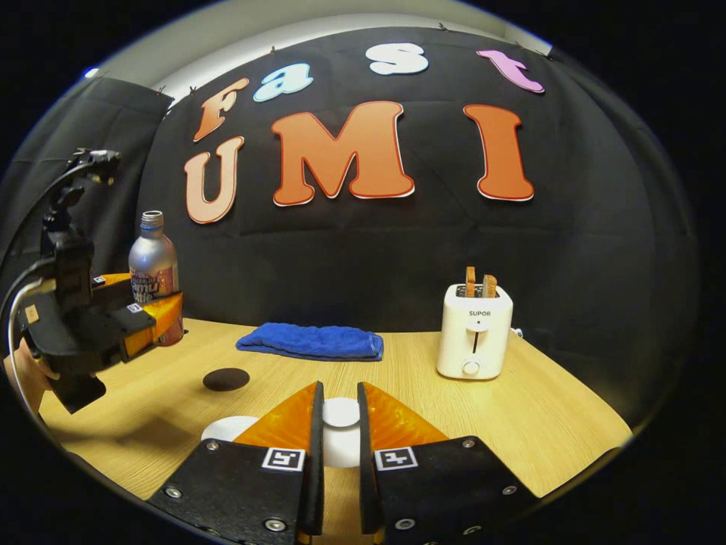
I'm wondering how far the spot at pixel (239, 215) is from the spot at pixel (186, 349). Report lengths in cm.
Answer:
46.5
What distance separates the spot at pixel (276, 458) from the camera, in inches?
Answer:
2.3
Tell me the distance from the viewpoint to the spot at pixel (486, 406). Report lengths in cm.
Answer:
26.4
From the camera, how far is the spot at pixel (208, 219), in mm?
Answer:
673
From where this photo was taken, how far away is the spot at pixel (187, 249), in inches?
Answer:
27.7
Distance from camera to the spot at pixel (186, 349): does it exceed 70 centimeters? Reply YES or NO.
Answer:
NO
